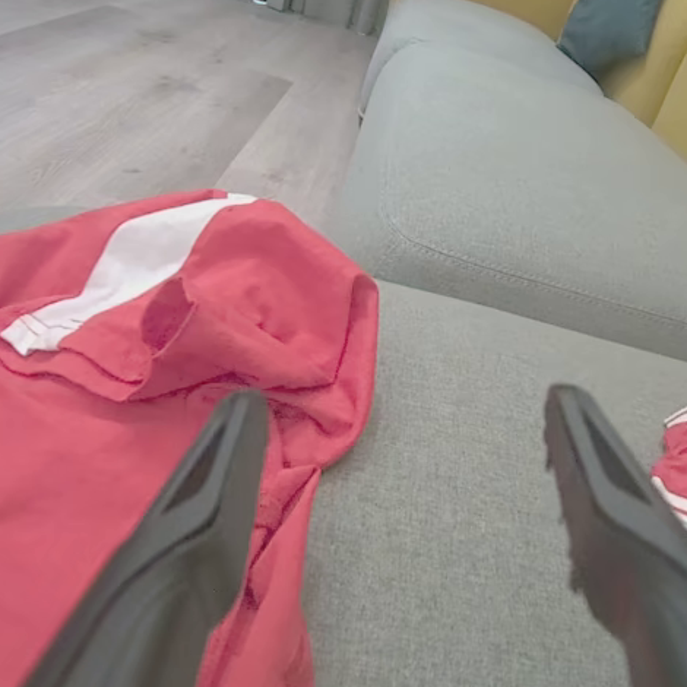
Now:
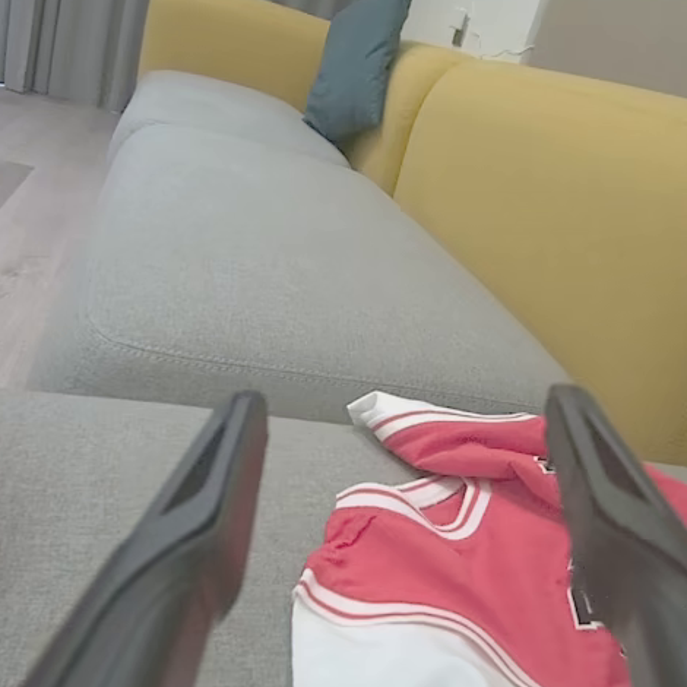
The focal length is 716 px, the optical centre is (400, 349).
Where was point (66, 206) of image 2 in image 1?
[321, 120]
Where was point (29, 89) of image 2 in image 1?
[287, 8]
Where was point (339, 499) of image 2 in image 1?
[672, 417]
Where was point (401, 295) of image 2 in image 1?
[684, 230]
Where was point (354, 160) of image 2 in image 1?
[610, 89]
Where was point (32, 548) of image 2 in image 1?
[408, 407]
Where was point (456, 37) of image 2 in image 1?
out of view
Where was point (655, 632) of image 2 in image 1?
on the gripper
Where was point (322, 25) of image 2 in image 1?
out of view
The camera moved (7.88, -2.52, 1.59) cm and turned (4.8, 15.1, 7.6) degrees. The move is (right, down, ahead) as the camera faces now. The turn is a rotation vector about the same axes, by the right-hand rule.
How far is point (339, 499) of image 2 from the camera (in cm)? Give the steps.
Match in image 1: (672, 417)
Lens distortion: small
With the camera's turn undone = (672, 417) rotated by (-4.8, -15.1, -7.6) degrees = (483, 449)
Parallax in x = 483 - 339 = 144 px
Pixels from centre = 483 - 400 = 83 px
Depth = (focal length · move right - pixels from centre · move ahead) / parallax = (716 · 7.88 - 83 · 1.59) / 144 = (5642.08 - 131.97) / 144 = 5510.11 / 144 = 38.3 cm
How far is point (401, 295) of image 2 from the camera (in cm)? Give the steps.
Match in image 1: (684, 230)
Lens distortion: small
With the camera's turn undone = (684, 230) rotated by (-4.8, -15.1, -7.6) degrees = (468, 275)
Parallax in x = 468 - 401 = 67 px
Pixels from centre = 468 - 400 = 68 px
Depth = (focal length · move right - pixels from centre · move ahead) / parallax = (716 · 7.88 - 68 · 1.59) / 67 = (5642.08 - 108.12) / 67 = 5533.96 / 67 = 82.6 cm
